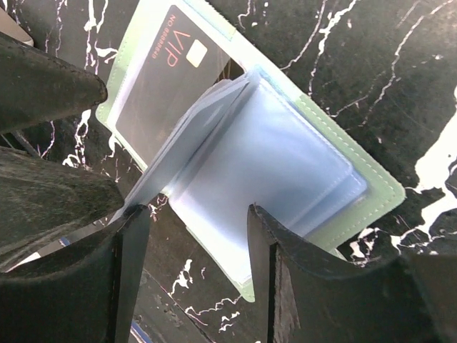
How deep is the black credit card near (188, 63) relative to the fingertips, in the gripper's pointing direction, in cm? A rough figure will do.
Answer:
7
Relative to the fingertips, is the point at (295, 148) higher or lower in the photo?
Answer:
higher
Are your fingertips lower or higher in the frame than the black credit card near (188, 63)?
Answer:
lower
